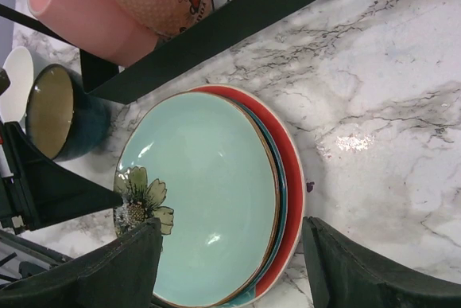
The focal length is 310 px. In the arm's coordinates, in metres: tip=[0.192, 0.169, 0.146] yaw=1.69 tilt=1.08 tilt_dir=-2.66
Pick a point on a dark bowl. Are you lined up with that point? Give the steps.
Dark bowl: at (59, 111)
Where the gripper would land if it went straight down: (329, 220)
Error right in the picture ≈ -0.305 m
Error up in the picture ≈ 0.135 m
Picture right, in the arm's axes = (cos(yaw), sin(yaw)) = (cos(1.69), sin(1.69)) = (-0.119, 0.993)
Picture up, in the arm's axes = (-sin(yaw), cos(yaw)) = (-0.993, -0.119)
Move = error right * picture right + error up * picture up = -0.305 * (-0.119, 0.993) + 0.135 * (-0.993, -0.119) = (-0.098, -0.319) m
Target = tip + move = (0.192, 0.169) + (-0.098, -0.319) = (0.094, -0.150) m
Distance to move = sqrt((-0.098)^2 + (-0.319)^2) = 0.334 m
Lined up (within 0.02 m)? 0.334 >= 0.02, so no
